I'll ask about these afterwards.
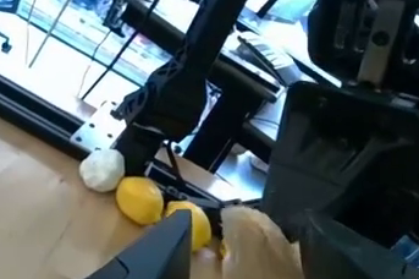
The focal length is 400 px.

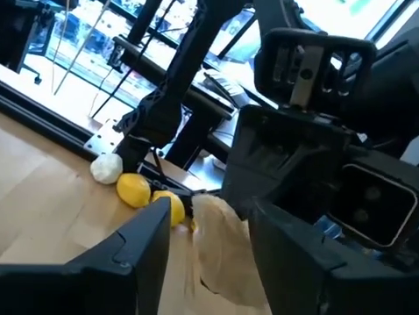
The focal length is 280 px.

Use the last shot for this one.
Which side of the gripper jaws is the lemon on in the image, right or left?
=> Left.
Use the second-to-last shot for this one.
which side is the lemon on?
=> Left.
